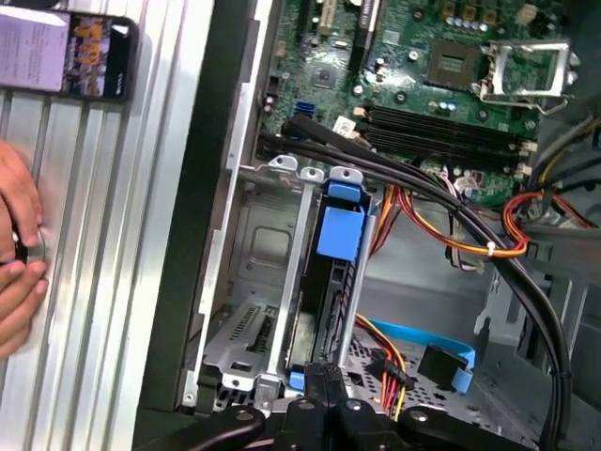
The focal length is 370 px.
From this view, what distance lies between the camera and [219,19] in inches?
7.07

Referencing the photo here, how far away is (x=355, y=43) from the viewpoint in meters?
0.265

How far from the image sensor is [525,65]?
1.069 ft

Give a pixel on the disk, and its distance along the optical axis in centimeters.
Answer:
[339, 235], 19.8 centimeters

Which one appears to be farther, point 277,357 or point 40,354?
point 40,354

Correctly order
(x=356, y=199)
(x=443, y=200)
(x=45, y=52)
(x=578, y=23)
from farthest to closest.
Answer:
(x=45, y=52), (x=578, y=23), (x=443, y=200), (x=356, y=199)

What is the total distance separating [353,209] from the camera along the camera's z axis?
0.204 metres

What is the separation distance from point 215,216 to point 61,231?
26.1cm

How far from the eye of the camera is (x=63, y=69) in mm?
345

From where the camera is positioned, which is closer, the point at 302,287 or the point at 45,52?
the point at 302,287

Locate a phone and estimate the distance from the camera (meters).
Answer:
(65,54), 0.345 meters

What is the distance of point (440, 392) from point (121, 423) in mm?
308

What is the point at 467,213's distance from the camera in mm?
270

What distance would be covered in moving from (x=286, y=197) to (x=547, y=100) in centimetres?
24.1

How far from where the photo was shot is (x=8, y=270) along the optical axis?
330 mm

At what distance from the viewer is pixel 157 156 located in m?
0.358

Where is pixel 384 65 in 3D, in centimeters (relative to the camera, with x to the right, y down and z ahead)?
(7.5, -14.7, 33.0)

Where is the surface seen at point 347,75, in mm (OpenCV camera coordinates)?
(42, -138, 331)

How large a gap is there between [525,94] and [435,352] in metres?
0.268

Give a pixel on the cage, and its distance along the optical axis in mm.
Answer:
(263, 244), 355 mm

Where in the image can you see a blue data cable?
[413,330]
